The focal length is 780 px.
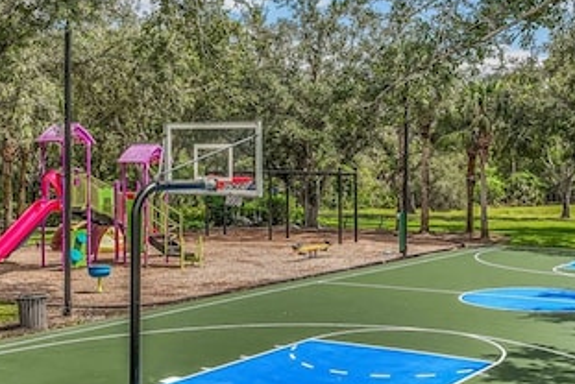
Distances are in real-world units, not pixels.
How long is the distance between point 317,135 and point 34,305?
70.3 feet

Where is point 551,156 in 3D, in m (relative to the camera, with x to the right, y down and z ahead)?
(15.35, -2.11, 44.01)

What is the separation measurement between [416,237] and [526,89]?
302 inches

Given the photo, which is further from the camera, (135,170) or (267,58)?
(267,58)

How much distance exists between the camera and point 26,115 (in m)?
23.5

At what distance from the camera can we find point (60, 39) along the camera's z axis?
19.6 meters

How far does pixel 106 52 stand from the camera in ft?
80.7

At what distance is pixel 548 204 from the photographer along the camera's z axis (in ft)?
191

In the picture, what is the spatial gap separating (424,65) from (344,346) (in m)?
6.47

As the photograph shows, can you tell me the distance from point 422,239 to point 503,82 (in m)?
7.28

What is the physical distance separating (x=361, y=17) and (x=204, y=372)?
216 inches

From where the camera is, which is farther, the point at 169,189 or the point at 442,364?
the point at 442,364

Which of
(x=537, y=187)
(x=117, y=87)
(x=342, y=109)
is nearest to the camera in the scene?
(x=342, y=109)

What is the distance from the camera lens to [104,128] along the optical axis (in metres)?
33.1

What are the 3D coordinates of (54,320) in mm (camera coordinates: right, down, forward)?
(-4344, 2431, 15207)

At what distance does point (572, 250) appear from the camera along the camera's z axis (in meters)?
27.7

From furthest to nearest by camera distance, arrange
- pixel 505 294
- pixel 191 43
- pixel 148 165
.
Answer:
1. pixel 148 165
2. pixel 505 294
3. pixel 191 43

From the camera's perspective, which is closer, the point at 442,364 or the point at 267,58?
the point at 442,364

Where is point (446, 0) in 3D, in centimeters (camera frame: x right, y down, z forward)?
(169, -203, 821)

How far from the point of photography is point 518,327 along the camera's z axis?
13918mm

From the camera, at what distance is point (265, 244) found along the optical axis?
3076 centimetres

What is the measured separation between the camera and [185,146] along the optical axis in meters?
20.5

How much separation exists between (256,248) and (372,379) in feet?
61.6
